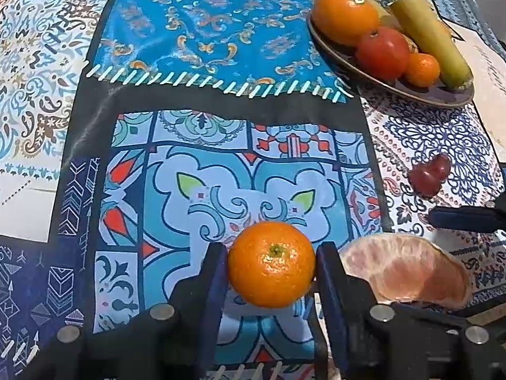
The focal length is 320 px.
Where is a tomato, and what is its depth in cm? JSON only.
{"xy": [383, 52], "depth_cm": 24.1}
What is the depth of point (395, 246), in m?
0.179
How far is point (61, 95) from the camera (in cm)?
19.0
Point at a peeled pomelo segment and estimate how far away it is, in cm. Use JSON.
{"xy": [403, 270], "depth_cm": 17.2}
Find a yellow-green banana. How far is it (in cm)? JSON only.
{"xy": [427, 40], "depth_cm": 27.0}
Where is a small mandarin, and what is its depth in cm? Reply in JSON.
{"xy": [271, 270], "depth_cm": 10.7}
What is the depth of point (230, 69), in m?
0.246
